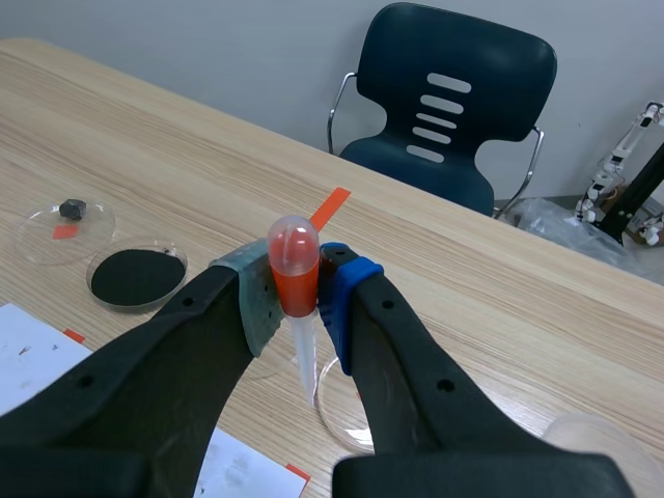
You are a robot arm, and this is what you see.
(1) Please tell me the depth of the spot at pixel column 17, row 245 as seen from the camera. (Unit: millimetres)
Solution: approx. 396 mm
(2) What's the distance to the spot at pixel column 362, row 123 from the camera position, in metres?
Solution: approx. 1.253 m
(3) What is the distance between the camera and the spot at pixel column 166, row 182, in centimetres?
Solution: approx. 49.2 cm
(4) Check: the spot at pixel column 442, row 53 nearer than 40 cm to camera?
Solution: nope
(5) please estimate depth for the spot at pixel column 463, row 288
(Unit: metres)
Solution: approx. 0.439 m
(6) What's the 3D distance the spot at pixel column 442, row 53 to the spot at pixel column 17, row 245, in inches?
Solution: approx. 35.5 in
